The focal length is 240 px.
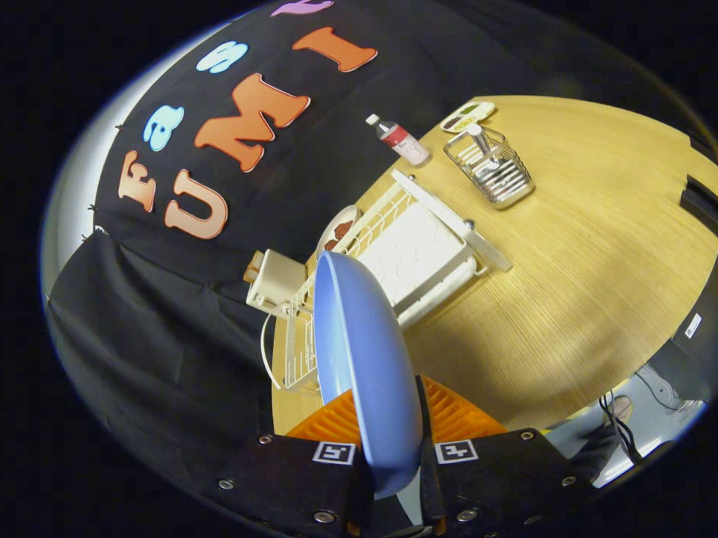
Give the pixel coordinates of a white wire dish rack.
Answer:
(407, 258)

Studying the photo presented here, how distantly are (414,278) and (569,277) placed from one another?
0.211 m

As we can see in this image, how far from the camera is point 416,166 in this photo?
21.14 inches

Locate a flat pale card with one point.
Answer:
(468,116)

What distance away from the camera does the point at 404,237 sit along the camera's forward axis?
426 millimetres

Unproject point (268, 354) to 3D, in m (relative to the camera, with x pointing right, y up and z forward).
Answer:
(-0.401, -0.413, 0.950)

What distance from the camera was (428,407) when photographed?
0.093 meters

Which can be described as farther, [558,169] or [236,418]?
[236,418]

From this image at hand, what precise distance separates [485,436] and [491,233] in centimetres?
28.1

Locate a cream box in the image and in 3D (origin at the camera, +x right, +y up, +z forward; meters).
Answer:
[274, 282], at (-0.219, -0.039, 0.609)

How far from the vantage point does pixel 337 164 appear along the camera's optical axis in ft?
2.436

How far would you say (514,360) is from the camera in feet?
0.566

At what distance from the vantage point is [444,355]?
236mm

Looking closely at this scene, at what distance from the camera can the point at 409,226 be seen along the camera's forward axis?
43.5 centimetres

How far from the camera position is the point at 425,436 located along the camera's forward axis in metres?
0.073

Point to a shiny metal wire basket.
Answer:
(490, 166)

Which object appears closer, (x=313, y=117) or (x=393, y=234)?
(x=393, y=234)

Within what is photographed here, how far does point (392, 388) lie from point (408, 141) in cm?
55.2

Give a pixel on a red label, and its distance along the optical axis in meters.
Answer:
(398, 138), 0.466 meters

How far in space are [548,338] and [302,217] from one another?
0.847 meters

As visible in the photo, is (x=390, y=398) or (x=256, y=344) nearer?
(x=390, y=398)

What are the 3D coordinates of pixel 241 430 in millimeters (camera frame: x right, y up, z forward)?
(-527, -745, 702)
